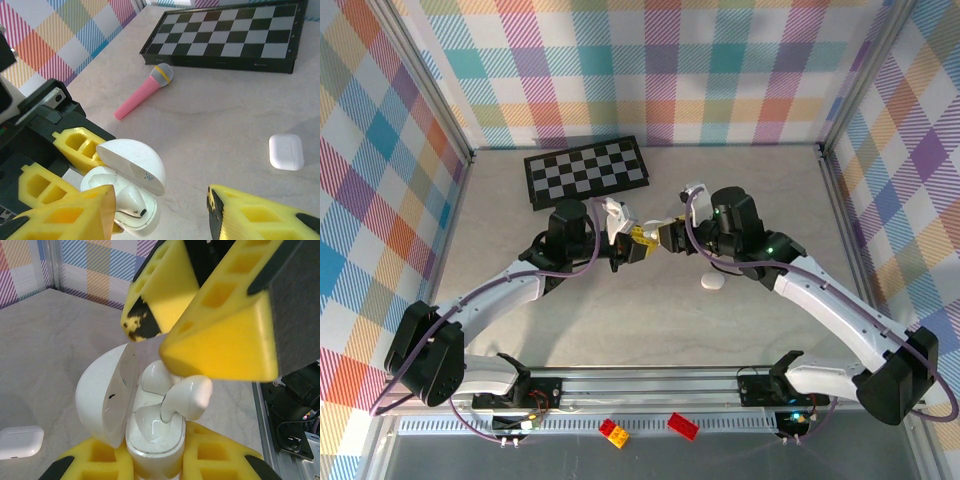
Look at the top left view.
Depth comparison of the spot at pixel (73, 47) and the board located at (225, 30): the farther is the spot at pixel (73, 47).
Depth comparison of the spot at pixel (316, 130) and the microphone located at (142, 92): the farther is the microphone located at (142, 92).
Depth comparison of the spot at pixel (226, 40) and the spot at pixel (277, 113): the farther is the spot at pixel (226, 40).
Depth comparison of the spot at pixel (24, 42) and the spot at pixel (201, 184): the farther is the spot at pixel (24, 42).
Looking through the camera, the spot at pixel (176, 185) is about 355 millimetres away.
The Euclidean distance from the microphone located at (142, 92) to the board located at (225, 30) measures 243 millimetres.
